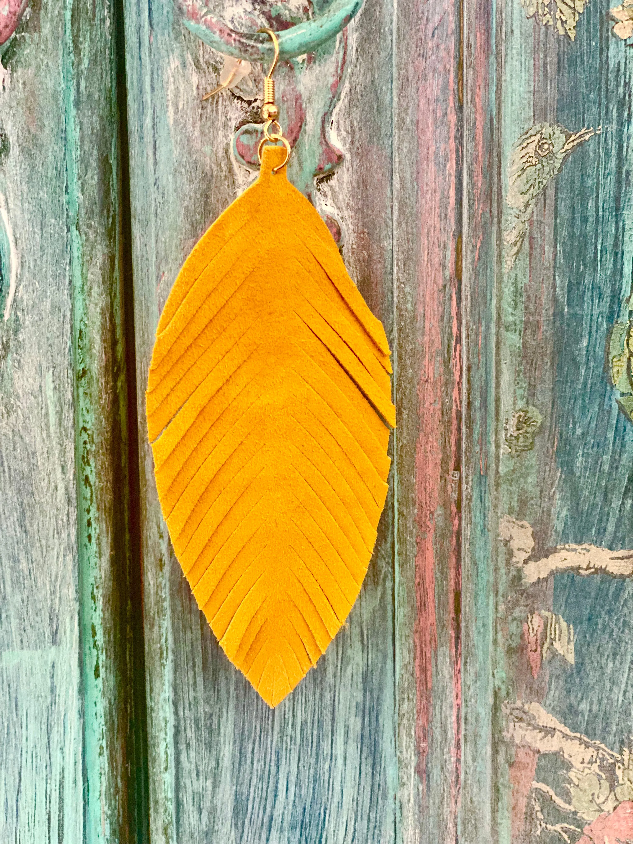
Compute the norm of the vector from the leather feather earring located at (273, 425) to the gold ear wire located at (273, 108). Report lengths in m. 0.055 metres.
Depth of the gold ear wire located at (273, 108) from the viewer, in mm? 148 millimetres.
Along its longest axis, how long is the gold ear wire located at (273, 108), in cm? 2.5 centimetres.
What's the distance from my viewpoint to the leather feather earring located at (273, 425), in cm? 15.2 centimetres.
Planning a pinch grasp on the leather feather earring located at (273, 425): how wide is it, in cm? 4.3 centimetres.
